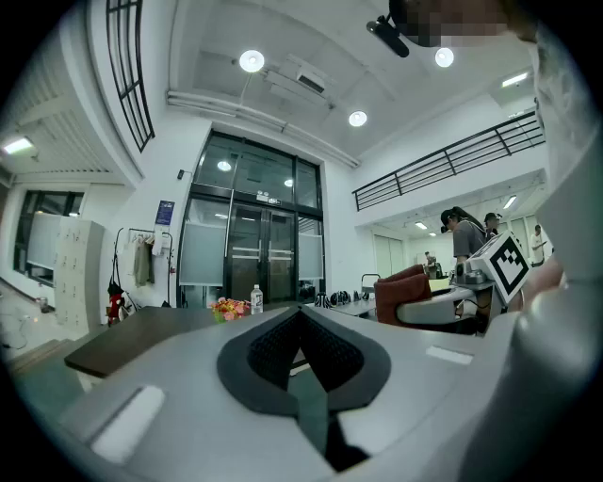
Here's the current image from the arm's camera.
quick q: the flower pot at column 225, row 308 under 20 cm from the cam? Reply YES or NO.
NO

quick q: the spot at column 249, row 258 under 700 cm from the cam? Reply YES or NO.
YES

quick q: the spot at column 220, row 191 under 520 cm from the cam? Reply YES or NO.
YES

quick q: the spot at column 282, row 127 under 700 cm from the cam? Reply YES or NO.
YES

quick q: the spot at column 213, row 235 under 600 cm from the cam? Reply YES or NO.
YES

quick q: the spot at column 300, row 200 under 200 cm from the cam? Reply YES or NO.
NO

